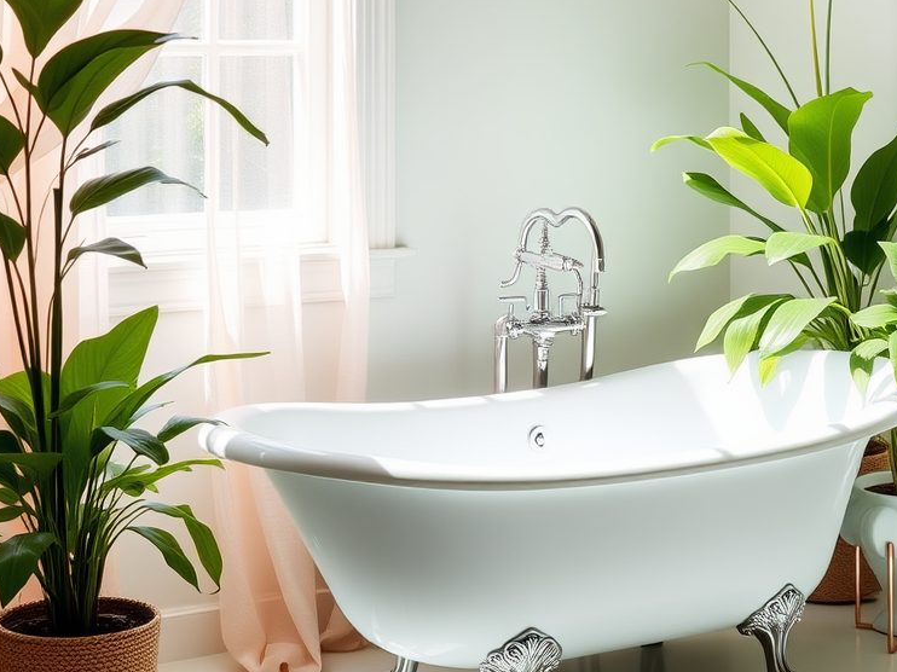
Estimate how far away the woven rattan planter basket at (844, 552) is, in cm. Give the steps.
Edges: (881, 441), (819, 603)
Actual size: about 38.1 cm
Size in pixels = sqrt((881 - 819)^2 + (603 - 441)^2) = 173 px
Focal length: about 1730 px
Depth = focal length * actual size / size in pixels = 1730 * 38.1 / 173 = 381.0 cm
